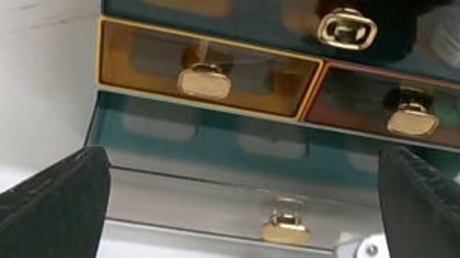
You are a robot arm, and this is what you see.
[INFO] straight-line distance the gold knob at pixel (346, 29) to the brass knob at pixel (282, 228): 6.3 inches
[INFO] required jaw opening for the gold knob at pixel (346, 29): 1.5 inches
